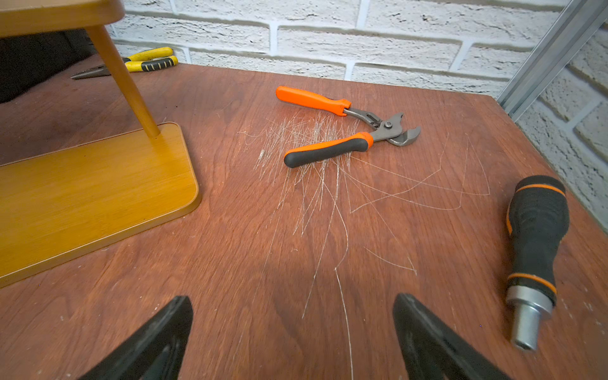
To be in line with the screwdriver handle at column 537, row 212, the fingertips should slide 20.6 cm to the right.
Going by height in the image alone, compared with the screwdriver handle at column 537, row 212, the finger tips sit lower.
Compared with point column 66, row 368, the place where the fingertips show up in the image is higher.
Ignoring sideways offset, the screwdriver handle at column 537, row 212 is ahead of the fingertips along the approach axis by 9.1 cm.
